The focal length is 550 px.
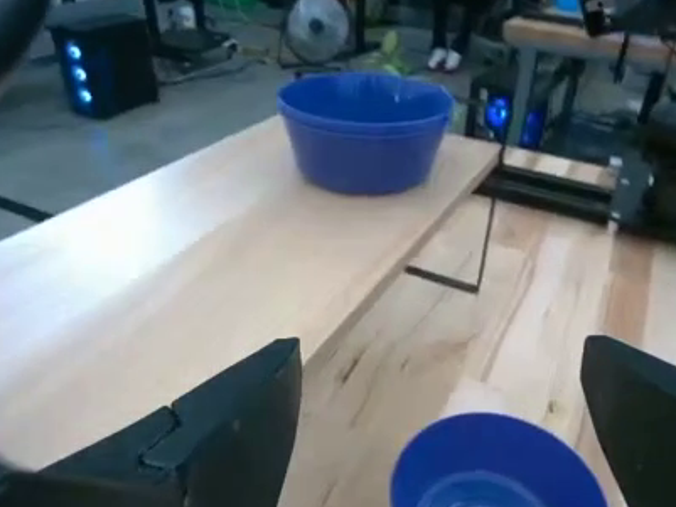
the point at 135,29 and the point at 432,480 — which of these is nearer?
the point at 432,480

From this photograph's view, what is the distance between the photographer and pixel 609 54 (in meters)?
1.662

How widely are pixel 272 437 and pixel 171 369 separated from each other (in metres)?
0.157

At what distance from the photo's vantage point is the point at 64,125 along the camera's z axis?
3275 millimetres

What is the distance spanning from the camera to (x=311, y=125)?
350mm

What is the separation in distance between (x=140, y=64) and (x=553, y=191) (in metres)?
3.322

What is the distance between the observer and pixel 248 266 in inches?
11.74

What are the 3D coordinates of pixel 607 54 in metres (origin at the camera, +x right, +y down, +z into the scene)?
(0.859, -0.635, 1.666)

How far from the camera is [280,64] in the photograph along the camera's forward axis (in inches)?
173.60

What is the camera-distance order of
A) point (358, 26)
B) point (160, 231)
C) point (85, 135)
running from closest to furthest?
point (160, 231), point (85, 135), point (358, 26)

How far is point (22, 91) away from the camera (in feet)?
12.299

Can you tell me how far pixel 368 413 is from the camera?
1.324 feet

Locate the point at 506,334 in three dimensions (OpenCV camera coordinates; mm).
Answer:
(153, 74, 480)

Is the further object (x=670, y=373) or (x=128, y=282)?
(x=128, y=282)

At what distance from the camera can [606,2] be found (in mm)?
429

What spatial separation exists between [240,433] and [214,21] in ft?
18.821

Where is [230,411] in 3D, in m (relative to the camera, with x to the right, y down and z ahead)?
(-0.014, 0.021, 0.074)

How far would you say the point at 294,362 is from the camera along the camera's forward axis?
99 millimetres

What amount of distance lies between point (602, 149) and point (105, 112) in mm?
2821

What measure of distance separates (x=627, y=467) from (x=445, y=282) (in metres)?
0.469

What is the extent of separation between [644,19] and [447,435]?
1.165ft

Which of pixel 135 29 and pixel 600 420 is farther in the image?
pixel 135 29

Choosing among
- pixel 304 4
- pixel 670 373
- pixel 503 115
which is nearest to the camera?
pixel 670 373
